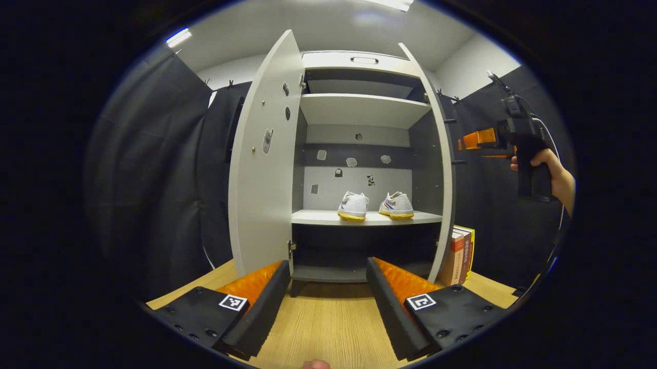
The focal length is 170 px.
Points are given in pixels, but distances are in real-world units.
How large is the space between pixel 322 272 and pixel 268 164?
393 mm

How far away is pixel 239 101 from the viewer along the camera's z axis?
0.229 meters

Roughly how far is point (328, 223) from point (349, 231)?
0.279m

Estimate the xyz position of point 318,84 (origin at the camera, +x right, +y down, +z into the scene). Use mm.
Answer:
(-43, -546, 621)

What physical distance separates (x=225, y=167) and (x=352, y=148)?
0.799m

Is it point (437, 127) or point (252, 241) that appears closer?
point (252, 241)

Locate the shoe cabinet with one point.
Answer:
[359,59]

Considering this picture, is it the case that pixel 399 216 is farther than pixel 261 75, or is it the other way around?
pixel 399 216

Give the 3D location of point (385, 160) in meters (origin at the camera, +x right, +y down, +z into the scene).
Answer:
(0.270, -0.144, 0.723)

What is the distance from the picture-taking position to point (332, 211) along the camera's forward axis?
685mm

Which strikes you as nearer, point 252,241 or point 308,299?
point 252,241

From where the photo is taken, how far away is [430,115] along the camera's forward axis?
461mm

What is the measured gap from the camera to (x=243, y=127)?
197mm

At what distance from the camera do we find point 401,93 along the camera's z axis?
594mm

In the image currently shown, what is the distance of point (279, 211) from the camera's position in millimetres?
361

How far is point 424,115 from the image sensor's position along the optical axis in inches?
20.11

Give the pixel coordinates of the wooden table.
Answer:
(323, 328)

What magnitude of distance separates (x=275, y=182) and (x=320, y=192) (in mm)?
420

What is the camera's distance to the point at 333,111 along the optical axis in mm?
621
